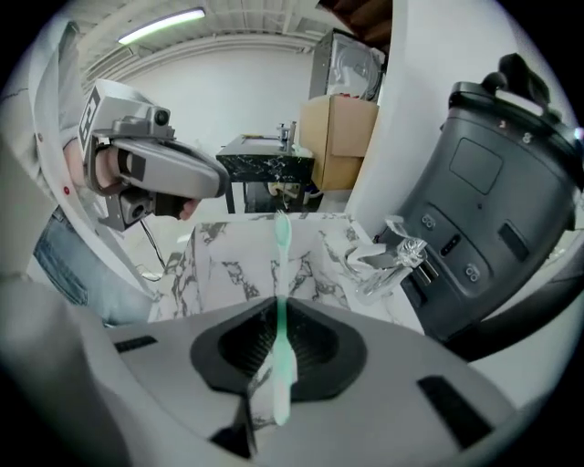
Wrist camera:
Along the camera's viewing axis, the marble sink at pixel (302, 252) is 43.8 cm out.
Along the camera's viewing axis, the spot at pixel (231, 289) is 35.5 cm out.
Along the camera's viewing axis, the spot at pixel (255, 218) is 32.6 cm out.
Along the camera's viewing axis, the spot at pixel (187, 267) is 24.1 cm out.
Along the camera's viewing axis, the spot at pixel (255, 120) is 224.5 cm out.
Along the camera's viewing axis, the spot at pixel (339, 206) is 104.5 cm out.
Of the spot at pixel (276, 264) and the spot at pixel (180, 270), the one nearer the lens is the spot at pixel (180, 270).
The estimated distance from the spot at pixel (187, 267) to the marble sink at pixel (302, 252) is 32.2 cm.
